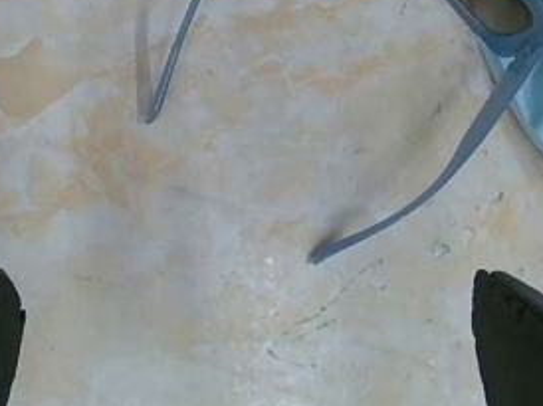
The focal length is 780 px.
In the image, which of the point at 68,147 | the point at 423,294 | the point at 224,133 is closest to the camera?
the point at 68,147

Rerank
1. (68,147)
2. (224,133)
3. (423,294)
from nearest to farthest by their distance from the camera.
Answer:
1. (68,147)
2. (224,133)
3. (423,294)

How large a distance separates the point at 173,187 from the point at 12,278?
7.3 cm

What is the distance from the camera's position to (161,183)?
316mm

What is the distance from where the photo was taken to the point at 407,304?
35.8 cm

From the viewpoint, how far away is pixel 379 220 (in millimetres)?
355

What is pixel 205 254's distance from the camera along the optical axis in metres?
0.321

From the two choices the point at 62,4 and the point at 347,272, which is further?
the point at 347,272

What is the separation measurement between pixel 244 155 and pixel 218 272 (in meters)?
0.051

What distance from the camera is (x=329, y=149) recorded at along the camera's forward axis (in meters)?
0.348

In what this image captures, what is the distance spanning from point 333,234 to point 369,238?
0.018 metres

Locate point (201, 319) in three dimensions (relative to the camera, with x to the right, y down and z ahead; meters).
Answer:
(-0.029, 0.048, 0.319)

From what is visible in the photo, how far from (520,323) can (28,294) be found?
21.4cm

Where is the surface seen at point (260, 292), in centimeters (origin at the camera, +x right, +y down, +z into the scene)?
(-0.5, 3.8, 33.0)

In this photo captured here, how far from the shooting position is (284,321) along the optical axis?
33.3cm

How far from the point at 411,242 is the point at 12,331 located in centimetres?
24.5

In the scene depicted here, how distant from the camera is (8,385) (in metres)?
0.142

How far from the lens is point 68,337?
0.975 ft

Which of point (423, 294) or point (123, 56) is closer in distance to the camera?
point (123, 56)

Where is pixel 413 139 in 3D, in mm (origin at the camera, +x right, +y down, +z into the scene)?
(66, -30, 366)

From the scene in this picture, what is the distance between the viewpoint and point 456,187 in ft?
1.226

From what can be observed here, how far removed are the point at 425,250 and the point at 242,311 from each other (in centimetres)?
9.5
